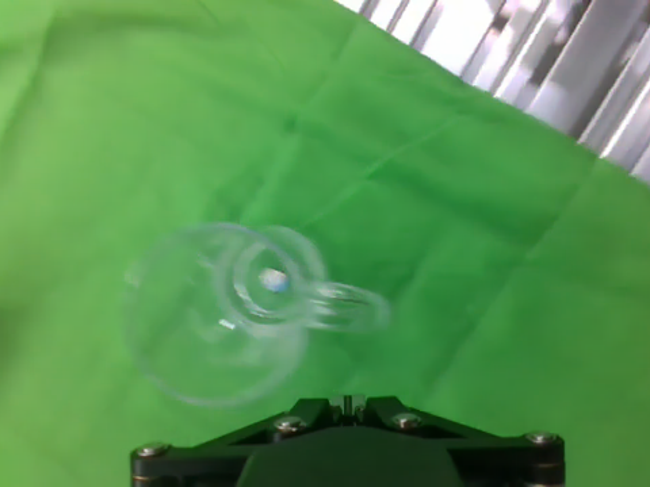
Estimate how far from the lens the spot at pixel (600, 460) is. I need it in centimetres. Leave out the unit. 40.0
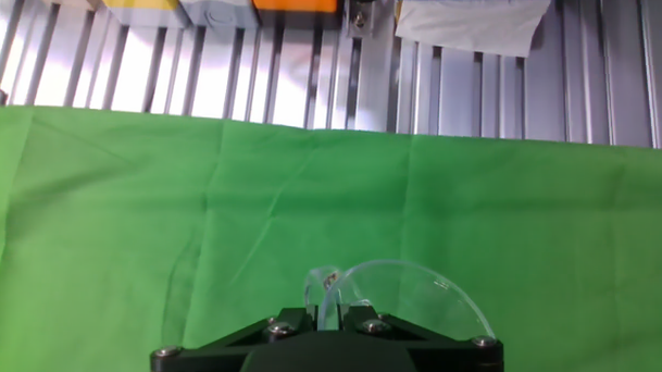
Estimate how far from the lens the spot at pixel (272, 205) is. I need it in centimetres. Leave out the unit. 44.1
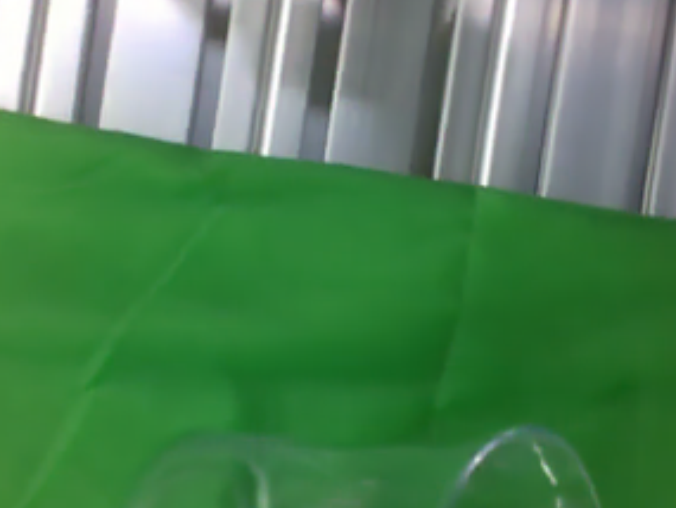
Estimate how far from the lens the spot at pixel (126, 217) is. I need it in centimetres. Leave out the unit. 36.3
